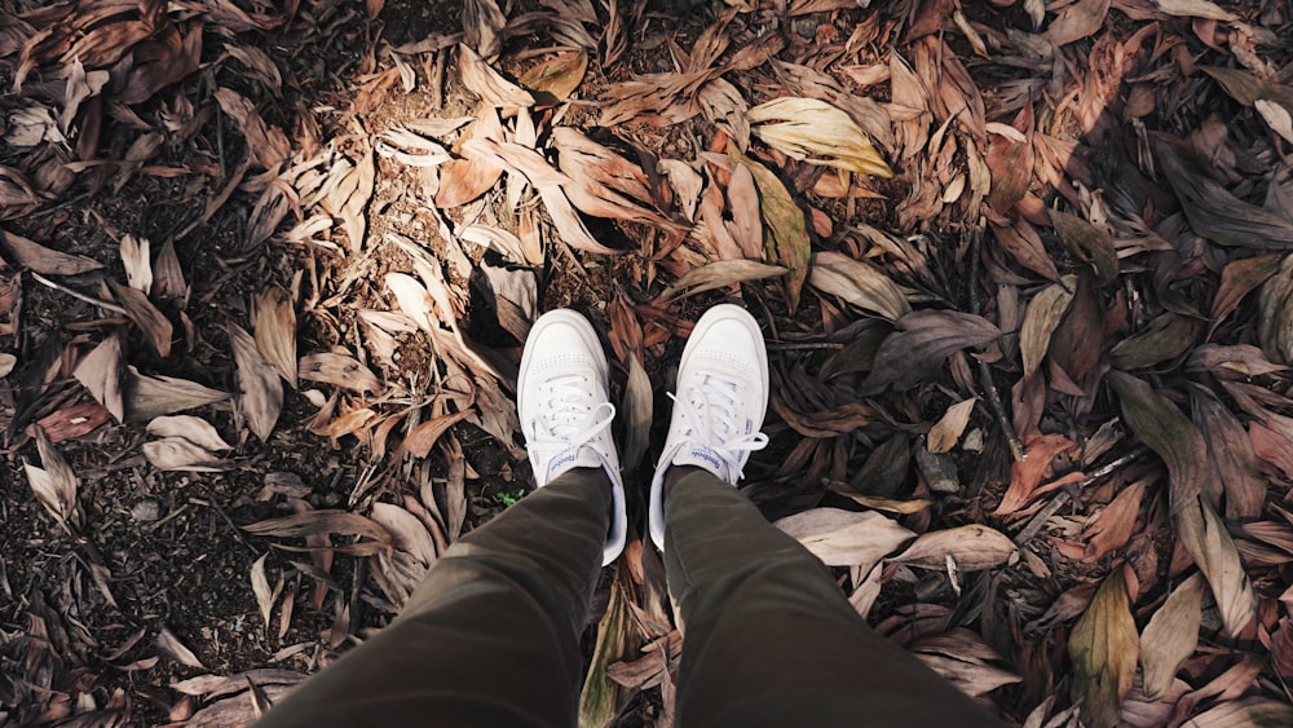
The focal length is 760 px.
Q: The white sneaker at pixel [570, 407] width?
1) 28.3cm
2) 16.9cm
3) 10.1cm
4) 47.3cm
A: 3
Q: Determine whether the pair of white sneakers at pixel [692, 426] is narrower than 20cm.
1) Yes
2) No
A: 2
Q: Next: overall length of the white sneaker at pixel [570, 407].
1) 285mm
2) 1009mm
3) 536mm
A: 1
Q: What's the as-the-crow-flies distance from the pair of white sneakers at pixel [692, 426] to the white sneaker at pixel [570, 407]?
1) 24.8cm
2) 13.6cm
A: 2
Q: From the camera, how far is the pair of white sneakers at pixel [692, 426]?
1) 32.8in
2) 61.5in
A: 1
